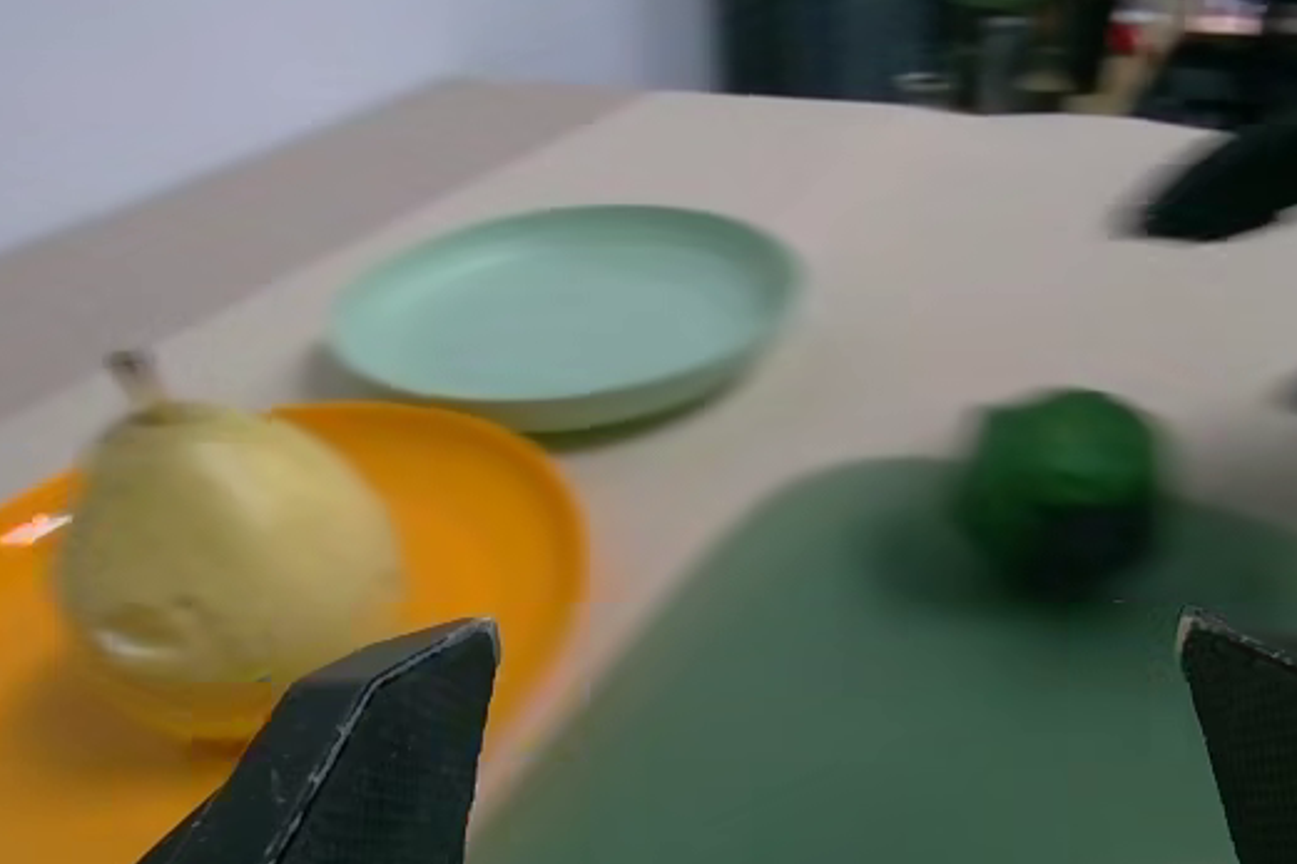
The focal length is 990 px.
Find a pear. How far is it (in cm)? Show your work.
Position in the image: (227, 549)
Edges: (148, 712), (283, 423)
Span in pixels = √((283 - 148)² + (712 - 423)²) = 319 px
True span ≈ 7.0 cm
Distance = focal length × true span / span in pixels = 990 × 7.0 / 319 = 21.7 cm
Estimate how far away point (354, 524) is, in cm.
22.5
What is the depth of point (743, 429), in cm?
36.0
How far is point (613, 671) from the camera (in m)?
0.261
